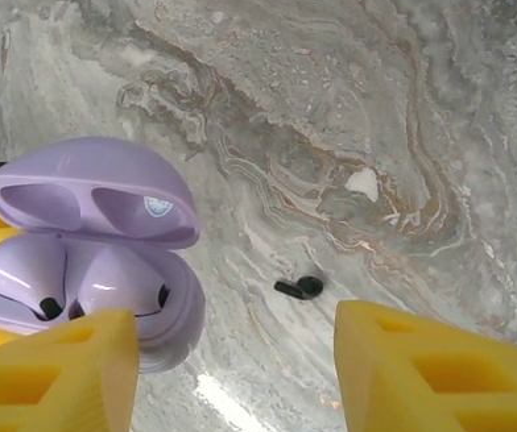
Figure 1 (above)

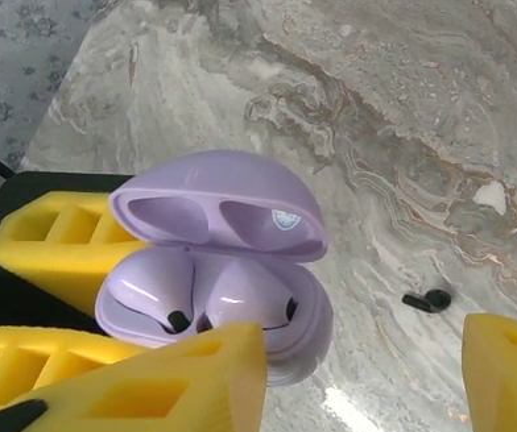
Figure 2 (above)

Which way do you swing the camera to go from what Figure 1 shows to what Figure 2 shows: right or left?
left
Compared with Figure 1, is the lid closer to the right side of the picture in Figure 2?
yes
